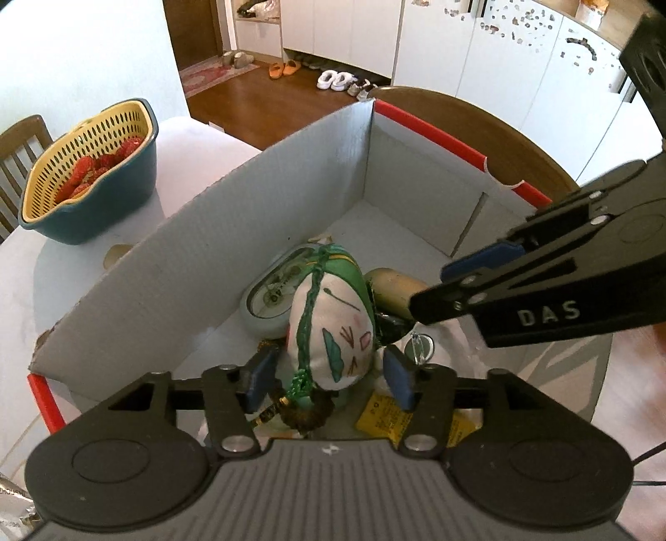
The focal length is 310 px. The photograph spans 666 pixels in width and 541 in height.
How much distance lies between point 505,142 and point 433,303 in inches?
13.94

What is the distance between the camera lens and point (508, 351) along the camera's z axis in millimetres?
218

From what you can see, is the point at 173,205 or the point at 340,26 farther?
the point at 340,26

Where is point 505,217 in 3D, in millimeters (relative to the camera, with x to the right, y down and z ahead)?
(124, -42, 192)

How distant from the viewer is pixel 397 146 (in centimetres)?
21.9

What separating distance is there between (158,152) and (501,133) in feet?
1.517

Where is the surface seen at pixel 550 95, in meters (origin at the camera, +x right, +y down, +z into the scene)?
(1.077, -0.888, 1.043)

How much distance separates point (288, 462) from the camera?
5.4 centimetres

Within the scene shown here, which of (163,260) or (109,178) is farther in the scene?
(109,178)

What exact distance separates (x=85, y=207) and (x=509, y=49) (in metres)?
1.716

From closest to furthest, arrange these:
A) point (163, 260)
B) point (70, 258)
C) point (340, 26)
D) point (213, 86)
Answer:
point (163, 260), point (70, 258), point (340, 26), point (213, 86)

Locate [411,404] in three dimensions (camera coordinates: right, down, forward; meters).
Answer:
(0.026, 0.040, 0.090)

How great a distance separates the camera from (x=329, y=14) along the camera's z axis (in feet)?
4.915

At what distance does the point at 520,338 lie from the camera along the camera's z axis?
8.0cm

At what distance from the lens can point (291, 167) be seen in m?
0.190

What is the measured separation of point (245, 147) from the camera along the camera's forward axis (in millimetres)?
344

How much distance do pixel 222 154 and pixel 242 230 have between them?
0.670ft

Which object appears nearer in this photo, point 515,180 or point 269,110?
point 515,180

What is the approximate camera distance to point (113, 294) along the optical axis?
0.129 meters

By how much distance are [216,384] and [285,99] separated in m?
2.137

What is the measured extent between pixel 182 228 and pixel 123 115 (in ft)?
0.959

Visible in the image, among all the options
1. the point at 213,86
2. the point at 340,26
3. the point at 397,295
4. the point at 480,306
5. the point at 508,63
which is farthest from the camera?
the point at 213,86

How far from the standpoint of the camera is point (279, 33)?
186.2 cm
